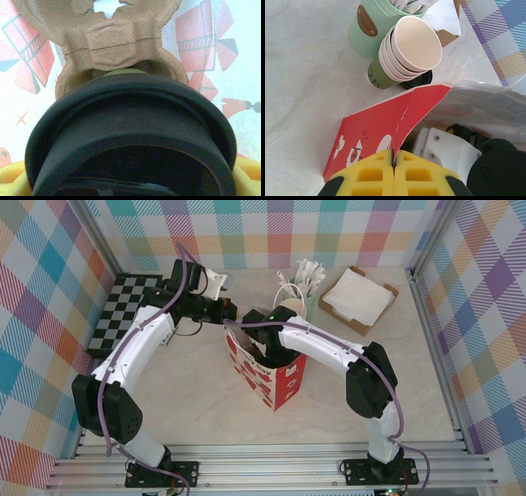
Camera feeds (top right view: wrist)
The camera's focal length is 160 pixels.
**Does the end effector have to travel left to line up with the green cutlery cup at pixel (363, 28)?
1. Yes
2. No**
1

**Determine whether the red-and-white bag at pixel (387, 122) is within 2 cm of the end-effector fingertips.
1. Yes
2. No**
2

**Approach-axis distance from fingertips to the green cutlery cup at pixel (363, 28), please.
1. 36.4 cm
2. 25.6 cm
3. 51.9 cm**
2

